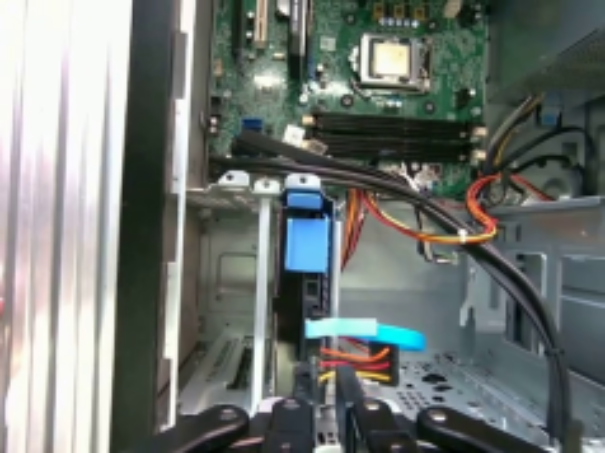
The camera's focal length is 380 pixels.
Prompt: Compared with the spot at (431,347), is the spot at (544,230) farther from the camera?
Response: no

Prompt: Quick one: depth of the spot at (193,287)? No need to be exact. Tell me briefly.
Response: Looks like 0.31 meters.

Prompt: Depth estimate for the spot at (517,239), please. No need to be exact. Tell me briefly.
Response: 0.28 meters or so.

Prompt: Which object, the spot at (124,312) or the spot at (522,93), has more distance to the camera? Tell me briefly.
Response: It's the spot at (522,93).

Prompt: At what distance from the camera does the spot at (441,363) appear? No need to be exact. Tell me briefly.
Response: I'd estimate 0.33 meters.

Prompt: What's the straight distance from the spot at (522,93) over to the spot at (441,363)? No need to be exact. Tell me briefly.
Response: Just about 0.25 meters.

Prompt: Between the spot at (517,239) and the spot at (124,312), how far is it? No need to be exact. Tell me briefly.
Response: Best guess: 0.27 meters.

